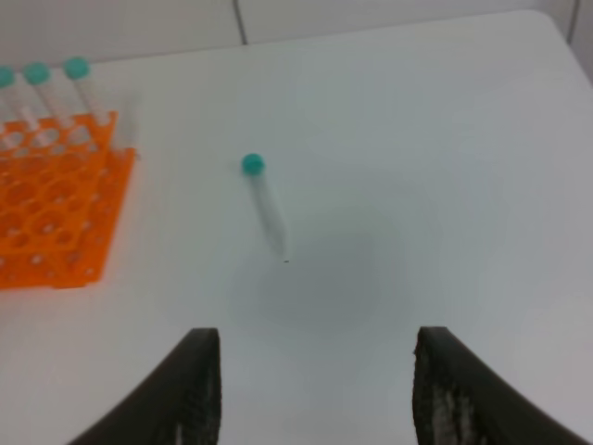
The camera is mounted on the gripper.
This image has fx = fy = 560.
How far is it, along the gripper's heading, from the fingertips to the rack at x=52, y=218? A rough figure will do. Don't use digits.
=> three hundred thirty-four millimetres
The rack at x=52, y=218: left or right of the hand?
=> left
